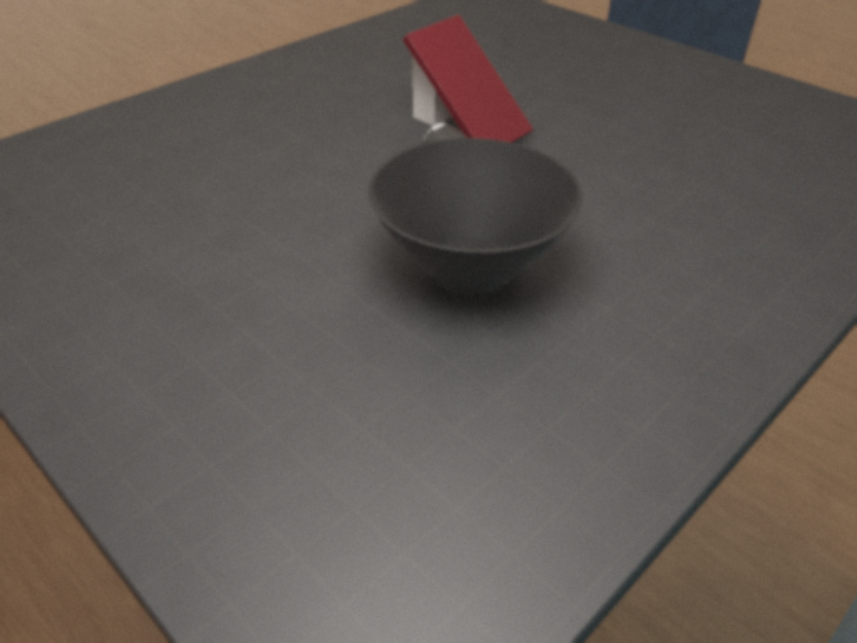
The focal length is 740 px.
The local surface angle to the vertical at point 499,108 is 50°.
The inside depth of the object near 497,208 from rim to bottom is 3.7 inches.
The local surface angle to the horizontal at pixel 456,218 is 55°.
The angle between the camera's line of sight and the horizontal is 42°.
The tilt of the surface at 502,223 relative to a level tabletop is 55°.
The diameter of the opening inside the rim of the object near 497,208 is 8.2 inches.
